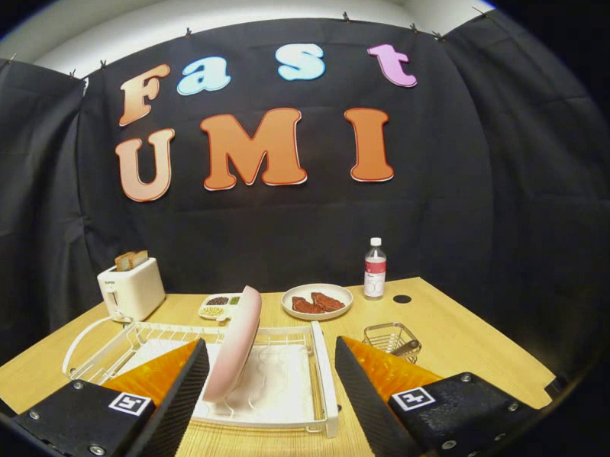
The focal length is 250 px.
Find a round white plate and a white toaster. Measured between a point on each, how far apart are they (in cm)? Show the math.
Round white plate: at (303, 291), depth ≈ 75.4 cm
White toaster: at (133, 295), depth ≈ 59.0 cm
Gap across the image ≈ 47.1 cm
Depth gap = 75.4 - 59.0 = 16.4 cm
Straight-line distance = √(gap across the image² + depth gap²) = √(47.1² + 16.4²) = 49.9 cm
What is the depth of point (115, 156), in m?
0.85
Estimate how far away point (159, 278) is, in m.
0.76
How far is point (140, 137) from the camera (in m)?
0.83
